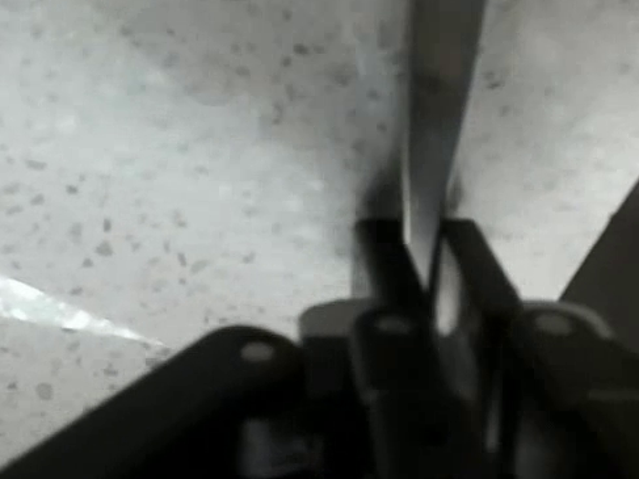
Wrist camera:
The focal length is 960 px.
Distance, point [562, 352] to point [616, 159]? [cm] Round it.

Roughly 6 cm

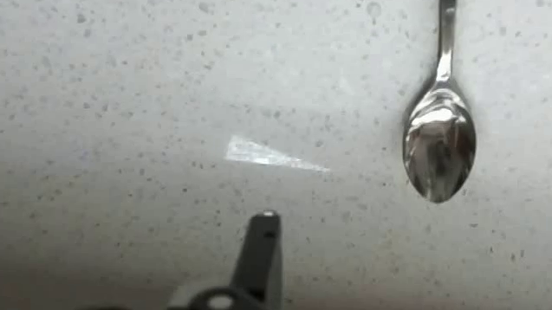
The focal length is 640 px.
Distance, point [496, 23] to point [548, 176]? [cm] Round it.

Roughly 9 cm

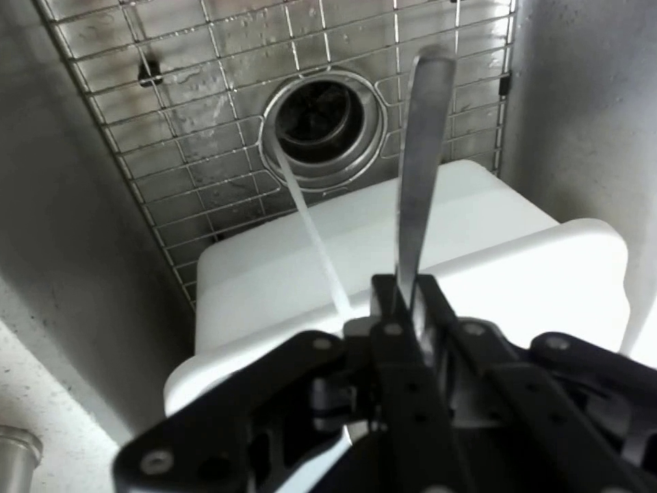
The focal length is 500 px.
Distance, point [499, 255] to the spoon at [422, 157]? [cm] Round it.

Roughly 23 cm

